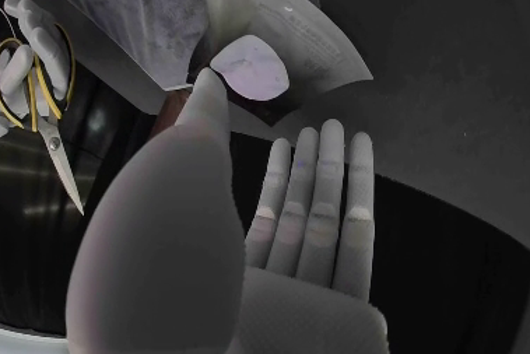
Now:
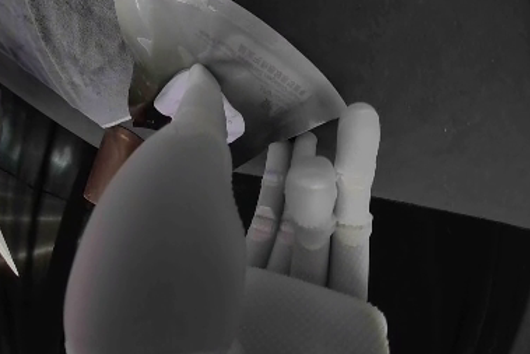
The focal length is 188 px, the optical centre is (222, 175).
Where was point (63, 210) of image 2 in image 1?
[97, 171]
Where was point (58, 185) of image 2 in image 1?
[94, 144]
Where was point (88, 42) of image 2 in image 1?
[196, 10]
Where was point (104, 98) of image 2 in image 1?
[183, 62]
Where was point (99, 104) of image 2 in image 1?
[174, 67]
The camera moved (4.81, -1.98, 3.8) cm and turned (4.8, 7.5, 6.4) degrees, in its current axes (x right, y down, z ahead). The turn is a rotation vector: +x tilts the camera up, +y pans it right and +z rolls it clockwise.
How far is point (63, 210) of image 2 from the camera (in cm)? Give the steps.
Same point in image 1: (97, 171)
Lens distortion: too large to triangulate
Estimated depth ≈ 92.8 cm
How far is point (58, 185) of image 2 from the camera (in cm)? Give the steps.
Same point in image 1: (94, 144)
Lens distortion: too large to triangulate
Estimated depth ≈ 86.6 cm
